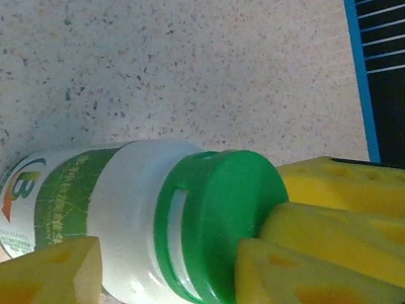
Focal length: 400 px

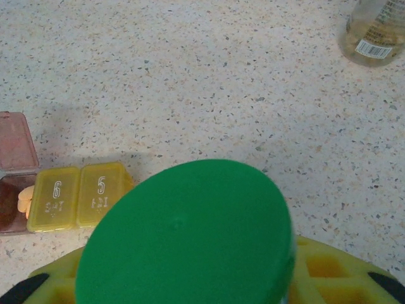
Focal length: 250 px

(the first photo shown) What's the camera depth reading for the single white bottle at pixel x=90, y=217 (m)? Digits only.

0.110

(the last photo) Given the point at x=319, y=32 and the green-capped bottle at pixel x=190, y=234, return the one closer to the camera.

green-capped bottle at pixel x=190, y=234

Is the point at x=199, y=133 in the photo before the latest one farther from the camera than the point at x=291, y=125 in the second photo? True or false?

True

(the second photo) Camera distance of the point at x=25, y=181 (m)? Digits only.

0.169

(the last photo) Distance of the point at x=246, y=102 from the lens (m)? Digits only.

0.201

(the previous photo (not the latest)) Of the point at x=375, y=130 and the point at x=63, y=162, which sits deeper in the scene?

point at x=375, y=130

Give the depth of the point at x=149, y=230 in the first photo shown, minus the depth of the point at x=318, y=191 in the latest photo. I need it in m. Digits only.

-0.068

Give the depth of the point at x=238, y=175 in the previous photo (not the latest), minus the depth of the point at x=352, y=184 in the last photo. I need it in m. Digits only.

-0.066

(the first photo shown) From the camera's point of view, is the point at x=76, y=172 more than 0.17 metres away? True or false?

False

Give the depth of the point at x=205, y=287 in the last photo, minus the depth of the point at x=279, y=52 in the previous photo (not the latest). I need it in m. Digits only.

-0.296

